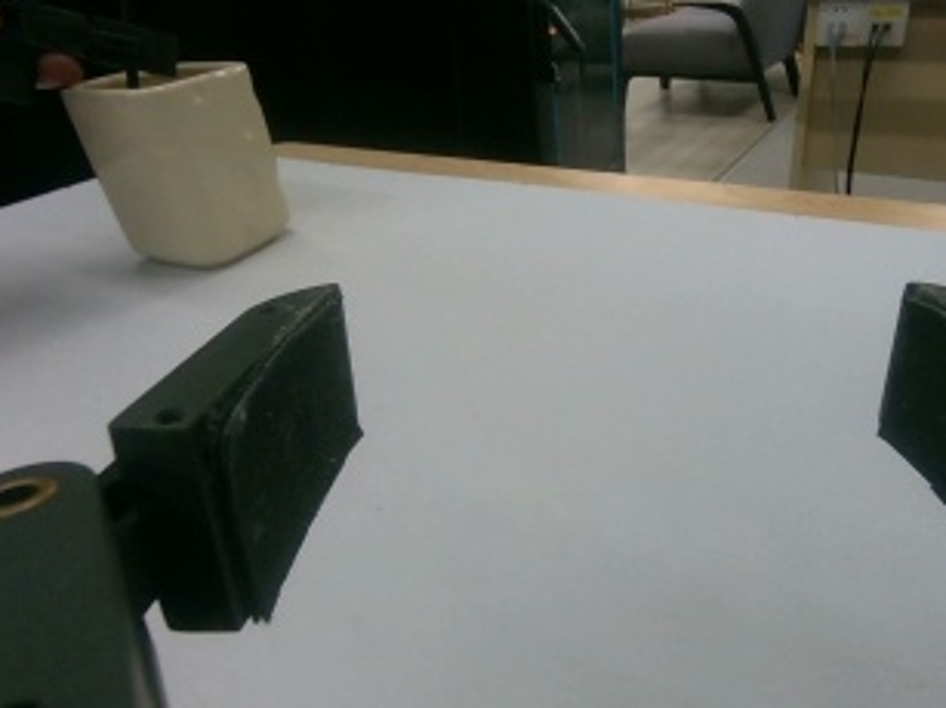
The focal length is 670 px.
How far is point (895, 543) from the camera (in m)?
0.20
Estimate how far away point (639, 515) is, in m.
0.22
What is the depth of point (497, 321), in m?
0.34
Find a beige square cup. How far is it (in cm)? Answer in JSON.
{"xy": [177, 130], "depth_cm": 36.9}
